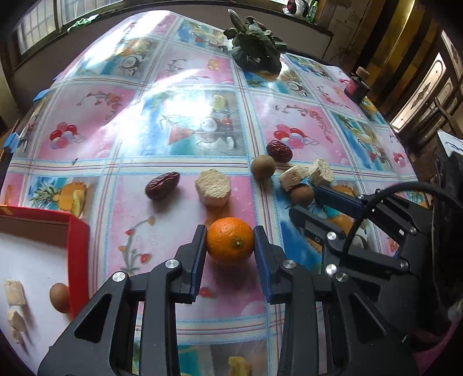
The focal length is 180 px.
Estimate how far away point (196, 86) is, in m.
0.230
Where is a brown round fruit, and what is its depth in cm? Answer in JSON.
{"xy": [277, 149], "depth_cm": 17.1}
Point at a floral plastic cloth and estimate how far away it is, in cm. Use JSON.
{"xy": [156, 98], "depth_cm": 20.6}
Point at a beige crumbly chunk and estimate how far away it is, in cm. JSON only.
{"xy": [213, 184], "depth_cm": 14.0}
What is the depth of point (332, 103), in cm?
28.7
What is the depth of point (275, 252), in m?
0.090
